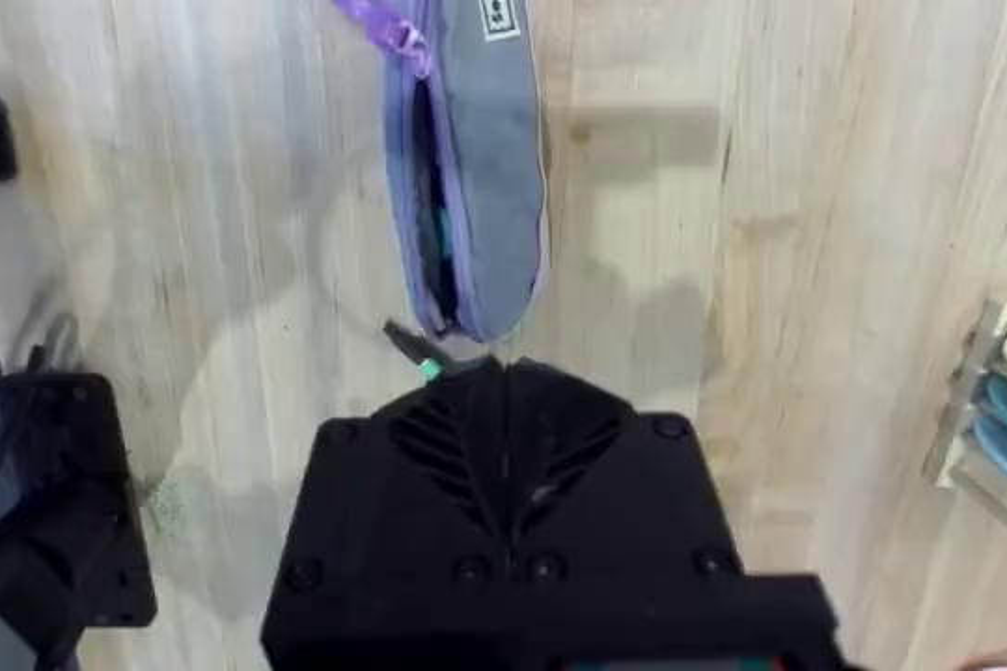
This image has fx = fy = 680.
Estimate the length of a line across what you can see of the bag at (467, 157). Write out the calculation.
True span ≈ 7.4 cm
Endpoints: (389, 177), (539, 139)
Span in the image = sqrt((539 - 389)^2 + (177 - 139)^2) = 155 px
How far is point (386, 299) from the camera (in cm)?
42.1
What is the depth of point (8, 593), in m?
0.350
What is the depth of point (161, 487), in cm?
46.9
